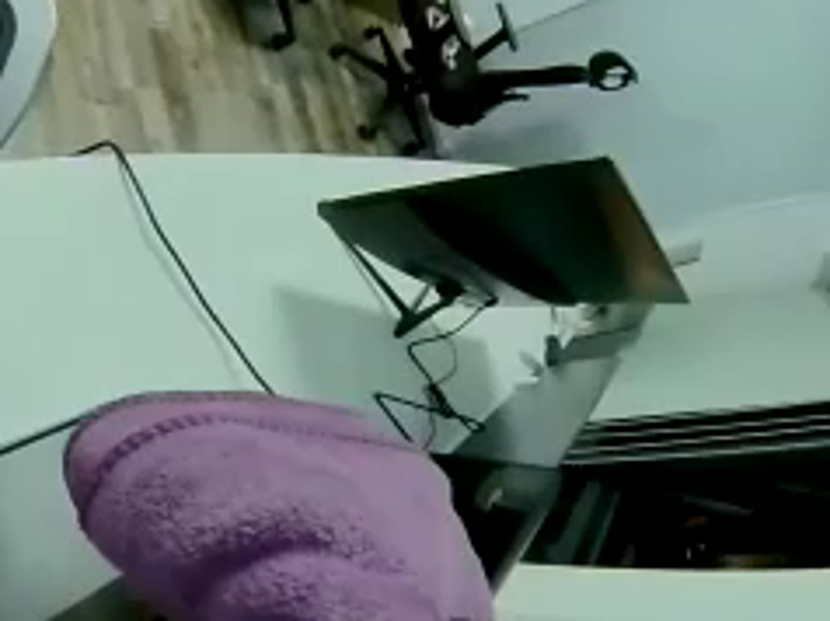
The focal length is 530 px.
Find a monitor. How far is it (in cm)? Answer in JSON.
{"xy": [549, 235], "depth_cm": 63.9}
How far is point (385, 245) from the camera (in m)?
0.72
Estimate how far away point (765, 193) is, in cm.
212.3
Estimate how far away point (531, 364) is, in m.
1.46
